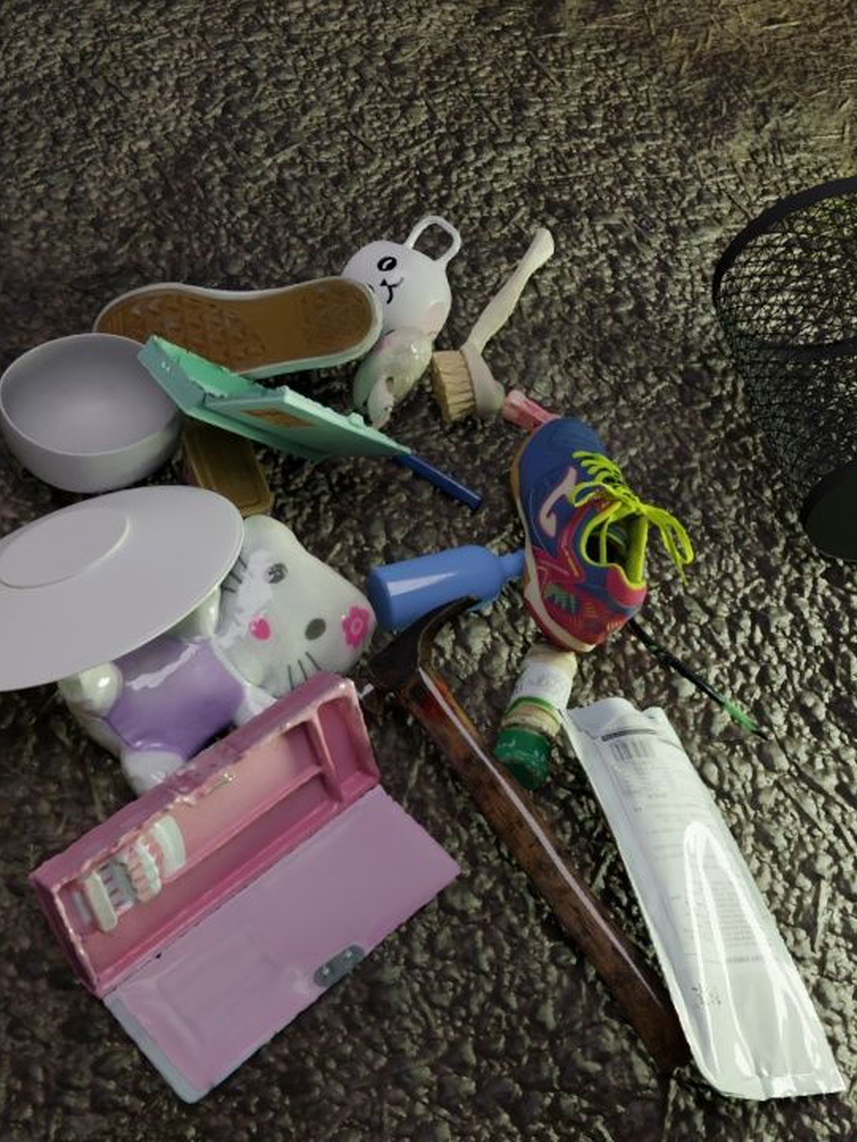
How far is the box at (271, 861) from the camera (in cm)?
90.1
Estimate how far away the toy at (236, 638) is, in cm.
96.8
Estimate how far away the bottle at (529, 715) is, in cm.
101.4
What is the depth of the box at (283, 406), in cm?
105.7
